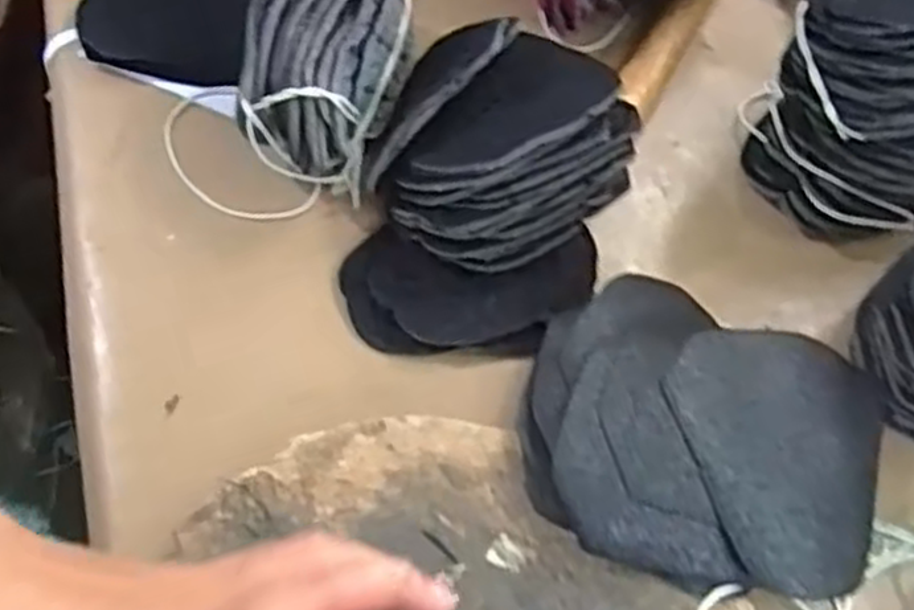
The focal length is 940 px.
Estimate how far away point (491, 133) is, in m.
0.414
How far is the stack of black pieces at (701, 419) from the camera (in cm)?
39.9
